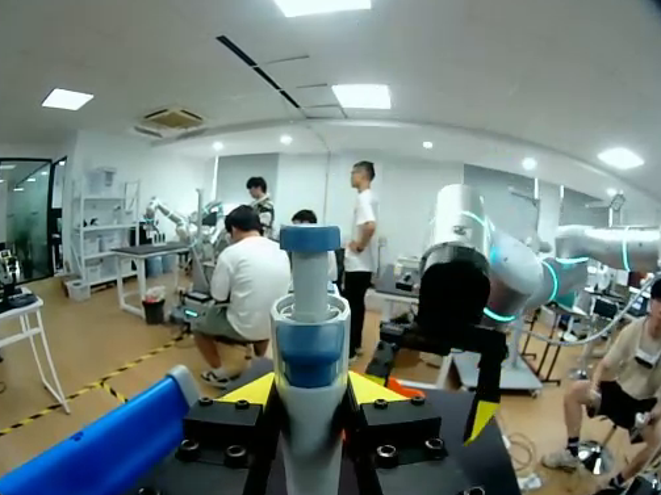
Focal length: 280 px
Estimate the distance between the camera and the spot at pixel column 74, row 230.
3.02 m
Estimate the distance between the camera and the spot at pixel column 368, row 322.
3.26 m
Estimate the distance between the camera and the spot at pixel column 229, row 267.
1.41 m
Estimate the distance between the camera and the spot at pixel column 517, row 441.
1.14 m
